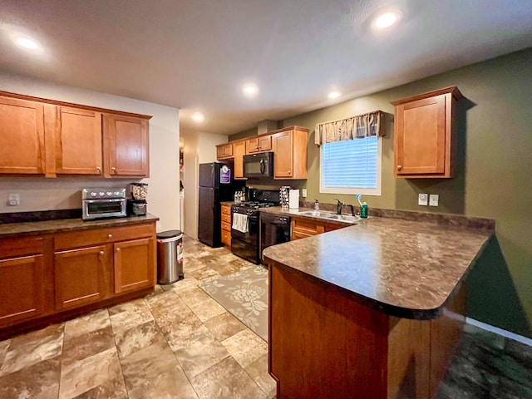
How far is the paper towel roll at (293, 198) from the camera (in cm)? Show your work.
Edges: (294, 189), (293, 209)
True size ≈ 34.3 cm
Size in pixels = sqrt((294 - 293)^2 + (209 - 189)^2) = 20 px
Focal length ≈ 230 px
Depth = focal length * true size / size in pixels = 230 * 34.3 / 20 = 394.4 cm
